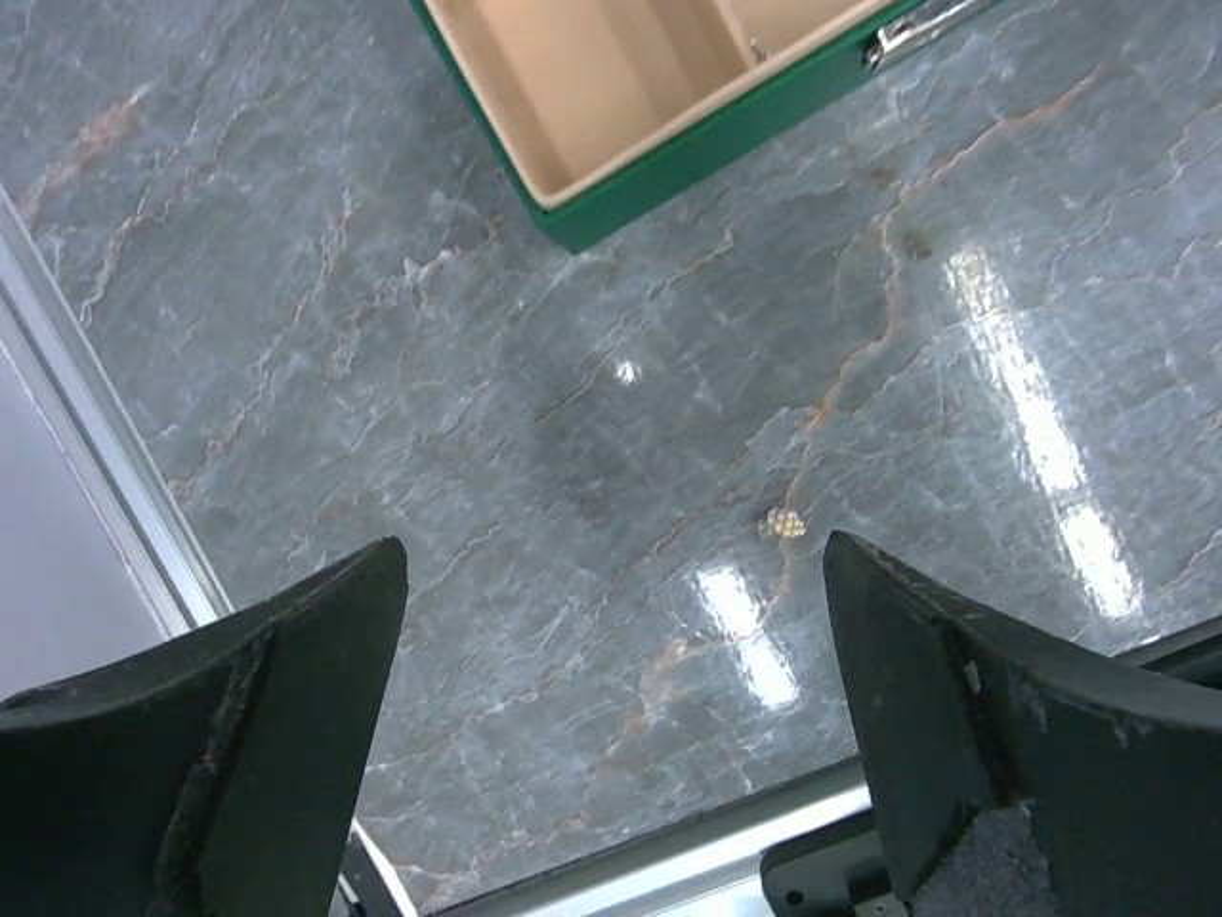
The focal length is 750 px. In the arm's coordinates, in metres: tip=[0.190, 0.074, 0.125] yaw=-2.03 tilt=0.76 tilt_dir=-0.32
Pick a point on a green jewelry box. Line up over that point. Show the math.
Green jewelry box: pixel (613, 104)
Going straight down, the gripper lands at: (663, 472)
Error right in the picture ≈ -0.015 m
Error up in the picture ≈ 0.123 m
Picture right, in the arm's axes = (cos(yaw), sin(yaw)) = (cos(-2.03), sin(-2.03)) = (-0.443, -0.896)
Picture up, in the arm's axes = (-sin(yaw), cos(yaw)) = (0.896, -0.443)
Move = error right × picture right + error up × picture up = -0.015 × (-0.443, -0.896) + 0.123 × (0.896, -0.443) = (0.117, -0.041) m
New position = tip + move = (0.190, 0.074) + (0.117, -0.041) = (0.307, 0.033) m
Length of the move = √(0.117² + (-0.041)²) = 0.124 m
Lined up before the move (within 0.02 m)? 0.124 ≥ 0.02, so no
